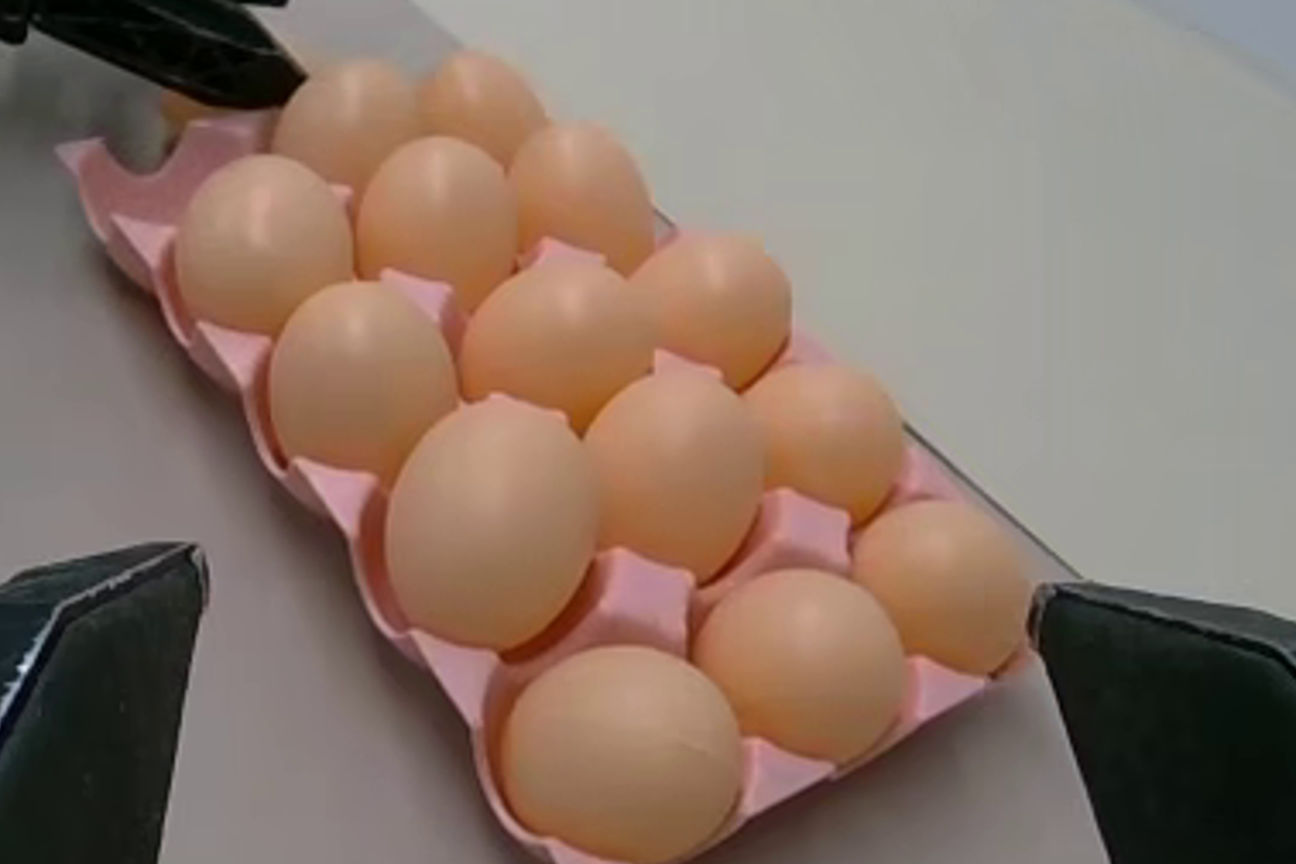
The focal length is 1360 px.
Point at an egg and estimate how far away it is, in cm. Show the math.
Position in the image: (625, 745)
Opposite edges: (510, 715), (738, 791)
Apparent size = √((738 − 510)² + (791 − 715)²) = 240 px
True size ≈ 4.3 cm
Distance from the camera = focal length × true size / apparent size = 1360 × 4.3 / 240 = 24.4 cm
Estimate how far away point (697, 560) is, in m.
0.281
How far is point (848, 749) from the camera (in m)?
0.256
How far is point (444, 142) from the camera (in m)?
0.333
